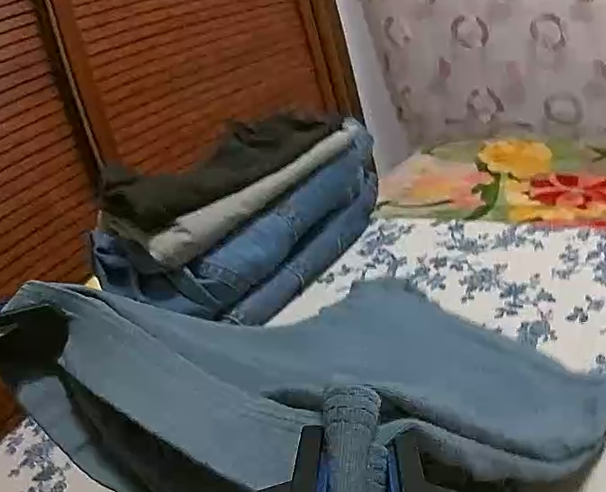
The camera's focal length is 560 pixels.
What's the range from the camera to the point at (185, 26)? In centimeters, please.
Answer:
The depth is 111.3 centimeters.
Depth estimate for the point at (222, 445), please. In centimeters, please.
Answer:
That's 15.6 centimeters.
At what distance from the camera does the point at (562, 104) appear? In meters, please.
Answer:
I'd estimate 1.955 meters.
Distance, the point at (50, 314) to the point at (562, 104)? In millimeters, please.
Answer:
Roughly 2136 millimeters in a straight line.
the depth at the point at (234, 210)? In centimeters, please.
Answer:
Close to 46.0 centimeters.
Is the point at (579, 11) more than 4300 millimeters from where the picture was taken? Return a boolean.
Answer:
False
